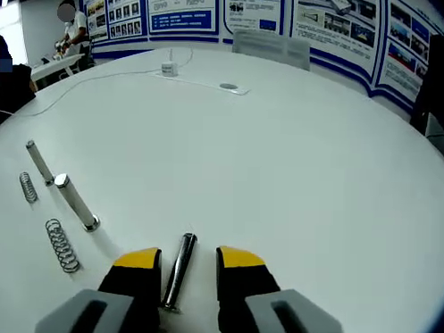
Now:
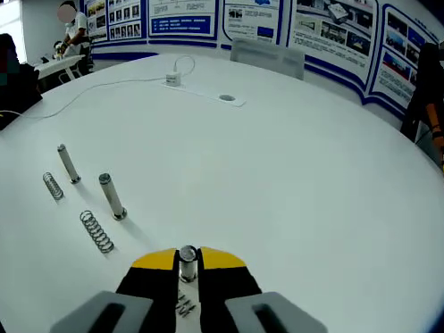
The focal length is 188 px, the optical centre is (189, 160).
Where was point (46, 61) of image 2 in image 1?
[46, 61]
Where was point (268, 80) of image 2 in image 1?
[273, 70]
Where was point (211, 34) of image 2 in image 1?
[212, 29]
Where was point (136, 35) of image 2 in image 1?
[136, 32]
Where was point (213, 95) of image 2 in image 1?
[212, 84]
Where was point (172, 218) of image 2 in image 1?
[155, 230]
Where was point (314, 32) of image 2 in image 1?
[318, 24]
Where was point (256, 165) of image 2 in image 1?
[264, 160]
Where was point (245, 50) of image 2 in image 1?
[248, 43]
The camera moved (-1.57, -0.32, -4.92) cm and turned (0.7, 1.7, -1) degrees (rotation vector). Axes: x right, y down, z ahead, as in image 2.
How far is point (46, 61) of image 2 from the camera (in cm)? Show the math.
Same point in image 1: (46, 61)
Lens distortion: too large to triangulate
Depth by eye ≈ 208.8 cm
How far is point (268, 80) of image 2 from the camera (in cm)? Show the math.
Same point in image 1: (273, 70)
Lens distortion: too large to triangulate
Depth by eye ≈ 64.5 cm
